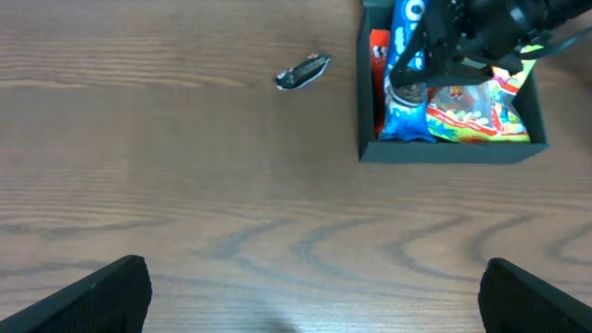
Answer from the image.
<question>Judged from the camera's view, is the sentence 'the Oreo packet at (406, 101) is not on the gripper's right' false or true?
[a] false
[b] true</question>
<answer>a</answer>
<question>If the Oreo packet at (406, 101) and the small black snack packet at (295, 77) were accidentally swapped, on which side of the Oreo packet at (406, 101) would the small black snack packet at (295, 77) then be, right or left?
[a] right
[b] left</question>
<answer>a</answer>
